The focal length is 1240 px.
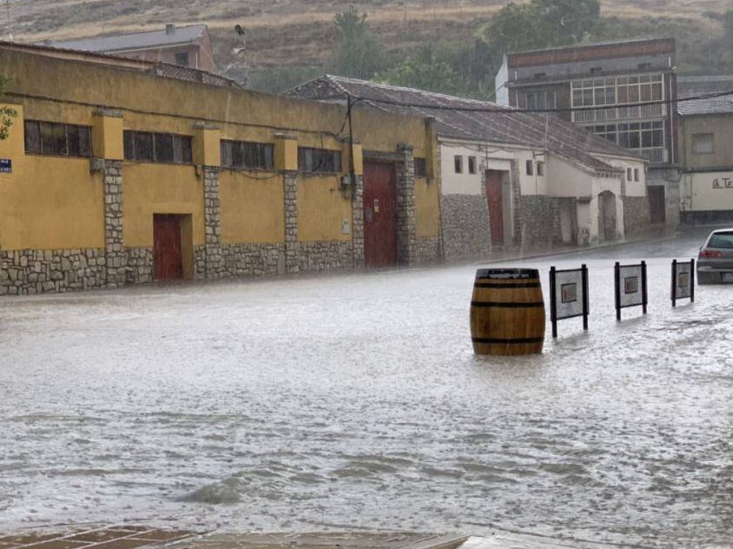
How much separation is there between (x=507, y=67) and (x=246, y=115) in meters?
41.9

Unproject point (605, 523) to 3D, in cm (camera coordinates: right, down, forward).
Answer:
(109, 114, 573)

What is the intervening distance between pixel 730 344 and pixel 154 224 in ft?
77.3

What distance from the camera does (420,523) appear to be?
5.79m

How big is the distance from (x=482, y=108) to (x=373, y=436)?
55.8 m

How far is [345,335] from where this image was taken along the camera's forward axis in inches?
644

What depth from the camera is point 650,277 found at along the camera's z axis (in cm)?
3050

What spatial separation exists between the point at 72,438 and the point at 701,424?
4250 millimetres

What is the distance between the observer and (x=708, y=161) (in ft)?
250

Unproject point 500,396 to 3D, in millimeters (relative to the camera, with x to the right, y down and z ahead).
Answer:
(1091, 996, 10179)

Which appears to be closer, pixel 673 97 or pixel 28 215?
pixel 28 215

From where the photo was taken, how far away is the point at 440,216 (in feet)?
169

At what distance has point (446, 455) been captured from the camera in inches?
297

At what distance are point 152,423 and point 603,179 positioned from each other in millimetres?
57318

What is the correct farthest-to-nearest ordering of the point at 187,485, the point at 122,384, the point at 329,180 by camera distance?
the point at 329,180 → the point at 122,384 → the point at 187,485

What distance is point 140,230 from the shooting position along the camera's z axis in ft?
113

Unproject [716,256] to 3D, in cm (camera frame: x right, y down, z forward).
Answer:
(751, -38, 2692)

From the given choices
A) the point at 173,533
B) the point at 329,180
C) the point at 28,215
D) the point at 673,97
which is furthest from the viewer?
the point at 673,97

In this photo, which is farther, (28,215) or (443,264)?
(443,264)

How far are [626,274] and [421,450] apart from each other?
1146 cm

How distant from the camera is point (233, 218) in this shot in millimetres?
38443

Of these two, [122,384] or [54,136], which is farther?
[54,136]

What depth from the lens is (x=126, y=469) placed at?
724 cm
